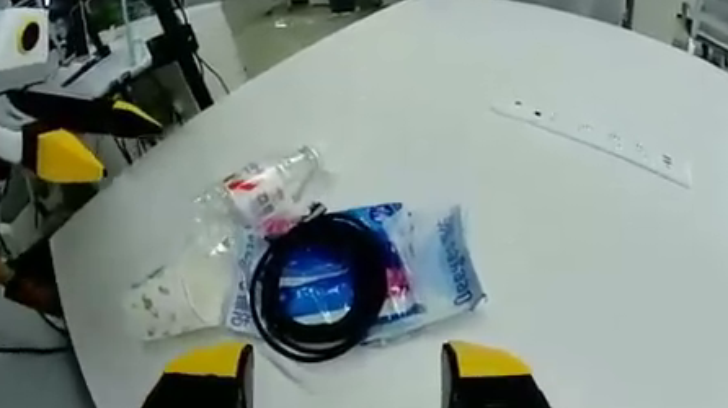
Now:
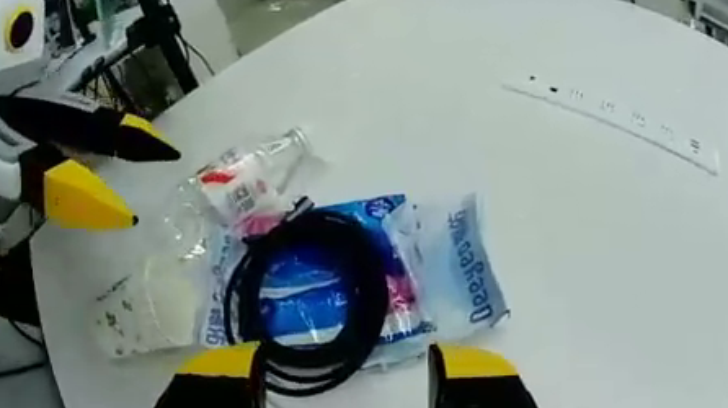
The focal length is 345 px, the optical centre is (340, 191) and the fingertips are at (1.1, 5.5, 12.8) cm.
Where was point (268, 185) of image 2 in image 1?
[285, 193]
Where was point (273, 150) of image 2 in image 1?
[288, 164]
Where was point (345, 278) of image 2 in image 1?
[351, 269]
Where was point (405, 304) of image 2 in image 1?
[401, 290]
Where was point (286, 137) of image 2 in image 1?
[300, 153]
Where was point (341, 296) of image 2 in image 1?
[348, 284]
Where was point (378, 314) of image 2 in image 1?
[378, 299]
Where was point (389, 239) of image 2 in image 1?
[388, 237]
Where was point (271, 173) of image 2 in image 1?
[288, 183]
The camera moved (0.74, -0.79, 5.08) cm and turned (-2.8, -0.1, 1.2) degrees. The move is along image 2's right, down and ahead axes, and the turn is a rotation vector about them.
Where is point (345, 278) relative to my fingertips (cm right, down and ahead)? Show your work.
Same point in image 1: (351, 269)
Lens distortion: small
With the camera's turn undone = (351, 269) rotated by (2.8, 0.1, -1.2) degrees = (353, 251)
Shift in y = 251 - 278 = -27 px
Pixels from centre = 251 - 191 = 60 px
Depth = (focal length × move down - pixels from centre × move ahead) / shift = (345 × (-0.79) - 60 × 5.08) / (-27) = (-272.55 - 304.8) / (-27) = -577.35 / (-27) = 21.4 cm
Right of the camera = (x - centre x) × depth / focal length = (345 - 340) × 21.4 / 345 = 0.3 cm
Down from the camera = (y - centre y) × depth / focal length = (278 - 191) × 21.4 / 345 = 5.4 cm
Offset = (right, down, depth) - fingertips = (0.3, 5.4, 21.4) - (1.1, 5.5, 12.8) = (-0.8, -0.1, 8.6) cm
Between the fingers? no
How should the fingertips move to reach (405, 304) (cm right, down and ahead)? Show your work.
Same point in image 1: (401, 290)
Lens distortion: small
With the camera's turn undone = (401, 290) rotated by (2.8, 0.1, -1.2) degrees = (403, 271)
Shift in y = 271 - 304 = -33 px
Pixels from centre = 271 - 191 = 80 px
Depth = (focal length × move down - pixels from centre × move ahead) / shift = (345 × (-0.79) - 80 × 5.08) / (-33) = (-272.55 - 406.4) / (-33) = -678.95 / (-33) = 20.6 cm
Right of the camera ≈ 4.1 cm
Down from the camera ≈ 7.1 cm
Offset = (right, down, depth) - fingertips = (4.1, 7.1, 20.6) - (1.1, 5.5, 12.8) = (3.0, 1.6, 7.8) cm
Between the fingers? no
